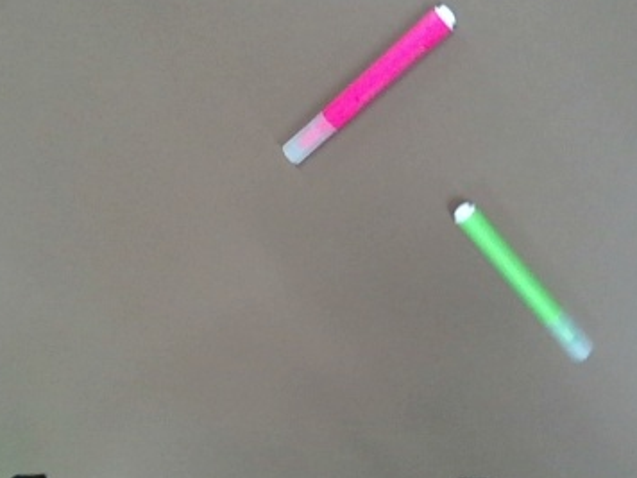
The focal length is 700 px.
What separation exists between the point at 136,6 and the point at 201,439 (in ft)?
1.056

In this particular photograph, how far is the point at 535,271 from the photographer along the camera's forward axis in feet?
1.505

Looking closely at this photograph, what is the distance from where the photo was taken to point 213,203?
475mm

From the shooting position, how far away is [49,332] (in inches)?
20.73

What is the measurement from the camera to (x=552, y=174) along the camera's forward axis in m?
0.437

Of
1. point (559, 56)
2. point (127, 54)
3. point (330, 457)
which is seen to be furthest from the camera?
point (330, 457)

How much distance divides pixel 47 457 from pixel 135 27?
356mm

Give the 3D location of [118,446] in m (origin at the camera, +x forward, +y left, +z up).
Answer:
(0.553, 0.161, -0.167)

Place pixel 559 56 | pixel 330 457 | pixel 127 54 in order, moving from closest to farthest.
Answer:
pixel 559 56 < pixel 127 54 < pixel 330 457

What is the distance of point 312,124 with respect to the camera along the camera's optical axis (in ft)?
1.446

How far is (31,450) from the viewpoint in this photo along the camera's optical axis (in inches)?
22.30

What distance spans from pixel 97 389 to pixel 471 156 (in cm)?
33.3

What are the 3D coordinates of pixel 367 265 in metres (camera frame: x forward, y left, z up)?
(0.474, -0.033, -0.018)

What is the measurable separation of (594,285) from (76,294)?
36.7cm

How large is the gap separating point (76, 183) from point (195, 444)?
222mm

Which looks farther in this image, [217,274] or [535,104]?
[217,274]

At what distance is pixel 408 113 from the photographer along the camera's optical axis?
0.438 metres

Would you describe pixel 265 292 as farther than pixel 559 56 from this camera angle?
Yes

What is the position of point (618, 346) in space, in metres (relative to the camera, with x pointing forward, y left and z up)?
(0.468, -0.202, -0.072)

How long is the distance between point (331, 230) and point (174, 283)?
0.123 meters

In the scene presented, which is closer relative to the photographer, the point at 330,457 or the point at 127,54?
the point at 127,54

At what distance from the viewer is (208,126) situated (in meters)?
0.458

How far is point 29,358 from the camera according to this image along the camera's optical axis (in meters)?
0.537
